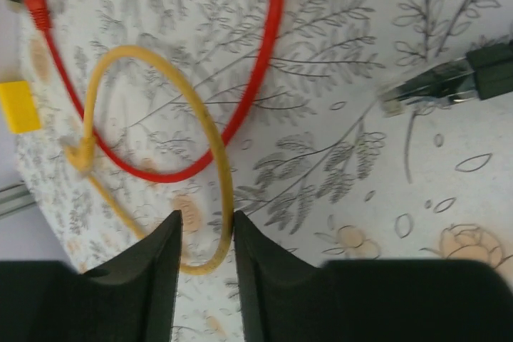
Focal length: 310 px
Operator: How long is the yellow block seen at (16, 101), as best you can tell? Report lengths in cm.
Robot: 5.1
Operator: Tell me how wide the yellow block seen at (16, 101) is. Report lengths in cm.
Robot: 2.9
